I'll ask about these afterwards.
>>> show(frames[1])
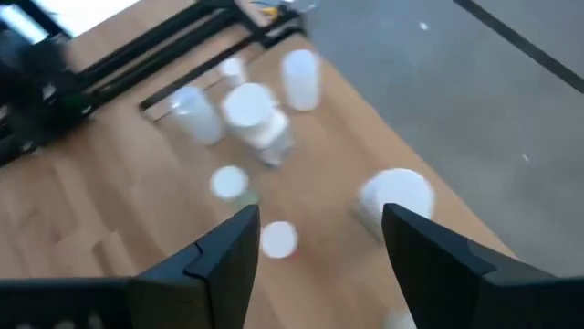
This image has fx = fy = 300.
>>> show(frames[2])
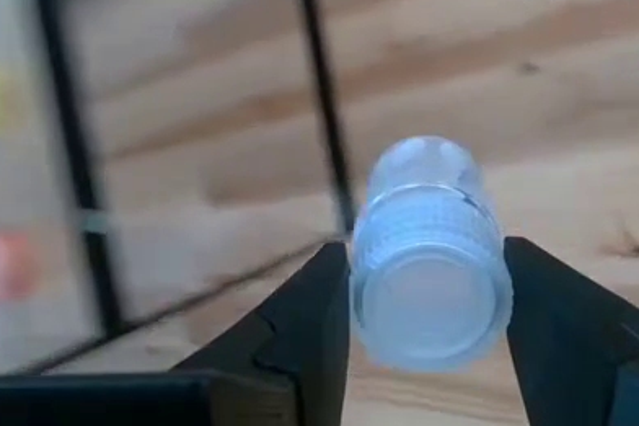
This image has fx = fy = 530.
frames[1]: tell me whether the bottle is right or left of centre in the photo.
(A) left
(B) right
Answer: A
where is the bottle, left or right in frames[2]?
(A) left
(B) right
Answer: B
